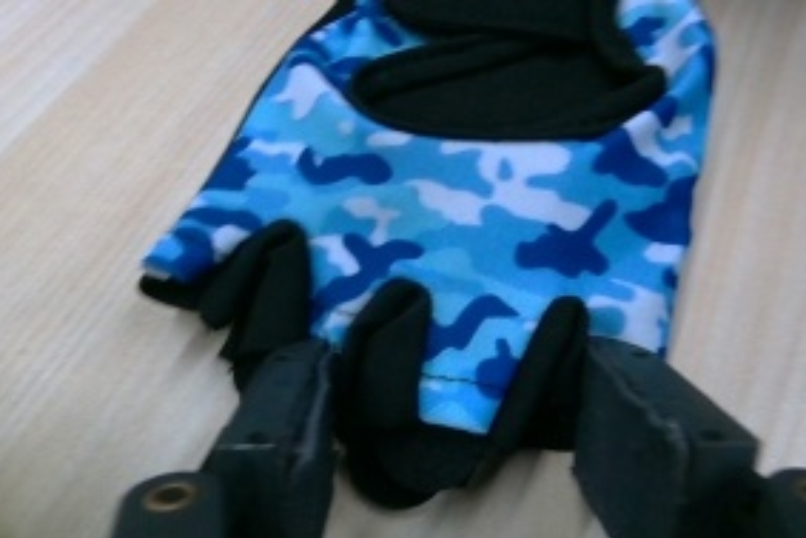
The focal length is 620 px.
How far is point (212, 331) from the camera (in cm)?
12.3
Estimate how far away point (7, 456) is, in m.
0.113
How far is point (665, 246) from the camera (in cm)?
12.2
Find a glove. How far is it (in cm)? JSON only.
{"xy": [434, 220], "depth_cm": 12.3}
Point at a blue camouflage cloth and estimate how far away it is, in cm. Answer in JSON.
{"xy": [519, 223], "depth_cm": 12.2}
